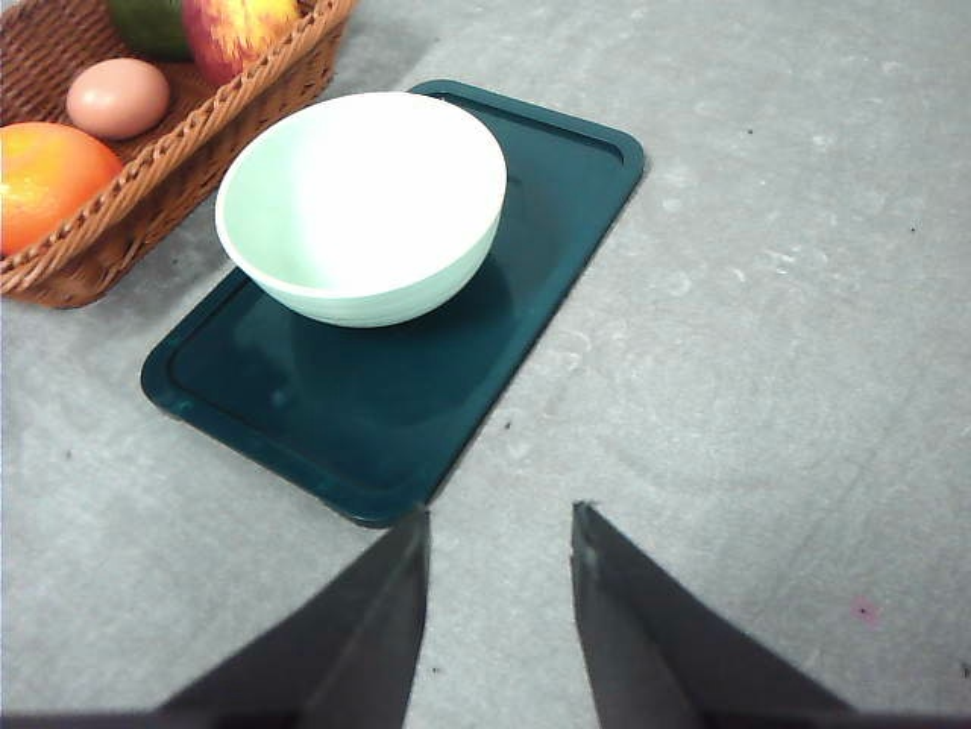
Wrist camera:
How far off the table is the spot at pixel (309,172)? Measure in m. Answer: 0.041 metres
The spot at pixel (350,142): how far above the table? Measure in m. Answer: 0.046 metres
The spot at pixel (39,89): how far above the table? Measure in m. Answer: 0.023 metres
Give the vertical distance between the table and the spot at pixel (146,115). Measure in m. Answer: 0.025 metres
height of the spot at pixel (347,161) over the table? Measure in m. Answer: 0.039 metres
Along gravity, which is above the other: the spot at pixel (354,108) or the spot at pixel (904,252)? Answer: The spot at pixel (354,108)
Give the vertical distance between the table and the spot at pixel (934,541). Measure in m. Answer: 0.000 metres
